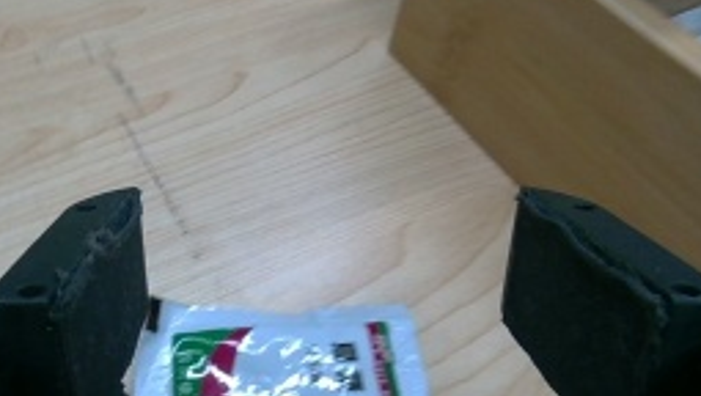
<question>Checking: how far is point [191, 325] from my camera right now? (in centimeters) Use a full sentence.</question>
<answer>The estimated depth of point [191, 325] from the camera is 16.9cm.</answer>
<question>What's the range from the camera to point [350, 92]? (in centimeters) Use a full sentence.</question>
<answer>The photo places point [350, 92] at a depth of 25.4cm.</answer>
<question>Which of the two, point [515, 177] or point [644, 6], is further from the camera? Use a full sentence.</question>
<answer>Between point [515, 177] and point [644, 6], the one lying at greater depth is point [515, 177].</answer>
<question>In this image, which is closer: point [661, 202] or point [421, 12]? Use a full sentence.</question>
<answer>Of the two, point [661, 202] and point [421, 12], the one nearest the camera is point [661, 202].</answer>
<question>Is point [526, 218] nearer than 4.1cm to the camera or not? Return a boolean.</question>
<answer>false</answer>
